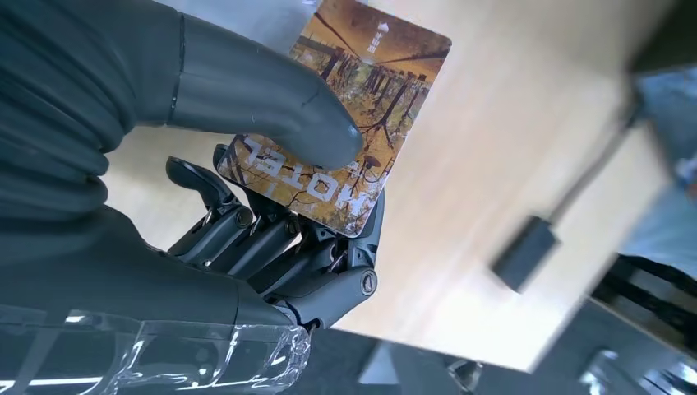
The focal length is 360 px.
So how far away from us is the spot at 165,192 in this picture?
194 millimetres or so.
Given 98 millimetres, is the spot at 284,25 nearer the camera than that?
no
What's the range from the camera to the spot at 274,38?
Depth: 186 millimetres.
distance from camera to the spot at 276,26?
184 millimetres.
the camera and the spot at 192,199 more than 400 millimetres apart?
no
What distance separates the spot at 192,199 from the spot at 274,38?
They're about 99 millimetres apart.
